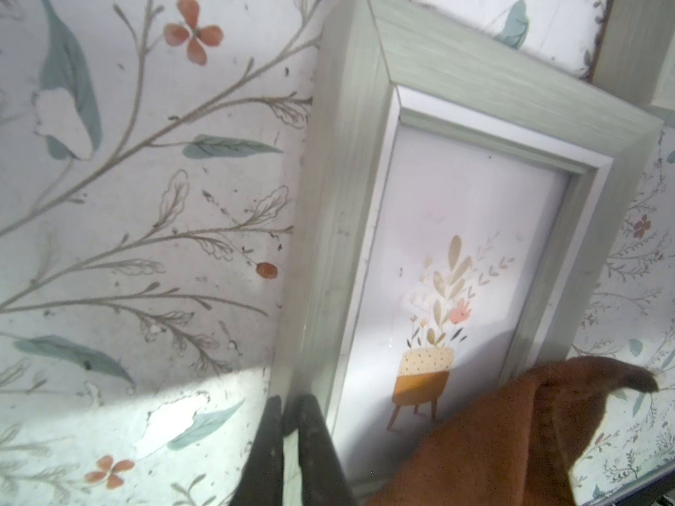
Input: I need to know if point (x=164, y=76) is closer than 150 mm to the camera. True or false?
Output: True.
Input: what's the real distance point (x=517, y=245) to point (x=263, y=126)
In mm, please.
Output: Around 117 mm.
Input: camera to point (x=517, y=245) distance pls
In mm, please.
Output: Around 134 mm.
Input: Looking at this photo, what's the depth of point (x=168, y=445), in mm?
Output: Around 100 mm.
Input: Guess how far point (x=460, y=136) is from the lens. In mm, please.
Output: Around 102 mm.
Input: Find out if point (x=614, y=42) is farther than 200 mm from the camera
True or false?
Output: False.
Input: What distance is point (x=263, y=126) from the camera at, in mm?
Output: Around 84 mm.
